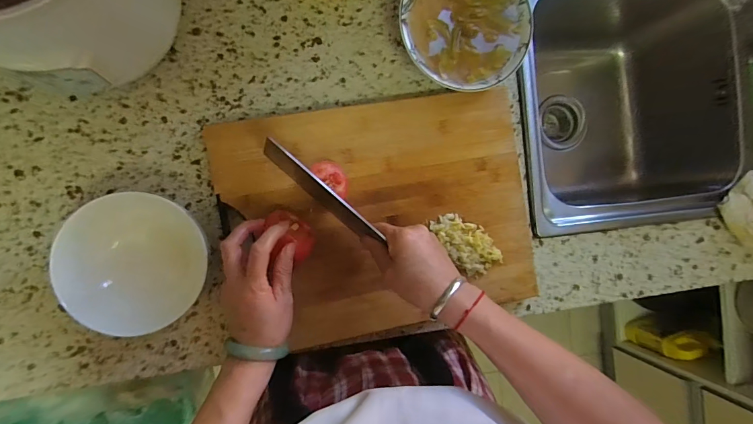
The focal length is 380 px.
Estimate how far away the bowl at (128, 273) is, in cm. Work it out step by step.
Opposite edges: (49, 264), (208, 264)
Real span: about 18.3 cm
Span in the image = 208 - 49 = 159 px
Distance = focal length * real span / span in the image = 380 * 18.3 / 159 = 43.7 cm
